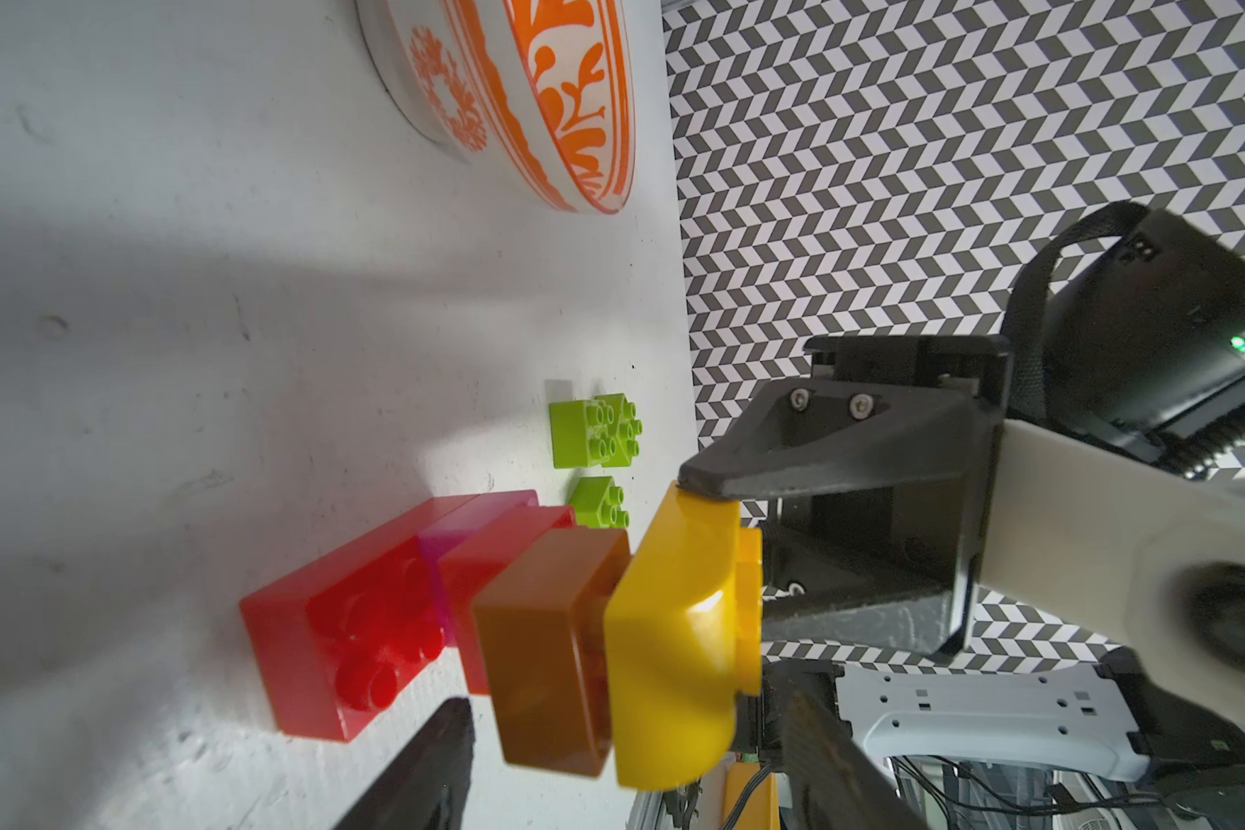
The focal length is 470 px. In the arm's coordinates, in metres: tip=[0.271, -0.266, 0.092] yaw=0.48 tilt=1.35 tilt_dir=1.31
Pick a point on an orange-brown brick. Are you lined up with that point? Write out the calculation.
Orange-brown brick: at (546, 641)
Where the gripper would land if lowered vertically: (404, 694)
Gap right in the image ≈ -0.021 m (as if seen from straight overhead; perspective puts the point's pixel right of the landing spot)
Gap up in the image ≈ 0.012 m
Image right, in the arm's axes = (cos(yaw), sin(yaw)) = (cos(0.48), sin(0.48)) = (0.887, 0.462)
Image up, in the arm's axes = (-sin(yaw), cos(yaw)) = (-0.462, 0.887)
Move = gap right · image right + gap up · image up = -0.021 · (0.887, 0.462) + 0.012 · (-0.462, 0.887) = (-0.024, 0.001) m
Target = tip + move = (0.271, -0.266) + (-0.024, 0.001) = (0.247, -0.265) m
Length of the move = √((-0.024)² + 0.001²) = 0.024 m
Lined up (within 0.02 m)? 0.024 ≥ 0.02, so no
